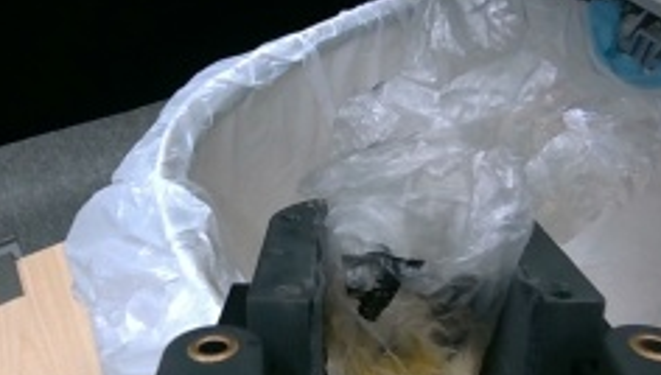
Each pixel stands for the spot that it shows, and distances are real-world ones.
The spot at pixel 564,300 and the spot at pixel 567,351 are 7 millimeters apart.
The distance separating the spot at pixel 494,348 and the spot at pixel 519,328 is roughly 10 millimeters.
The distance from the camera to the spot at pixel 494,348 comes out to 88 millimeters.
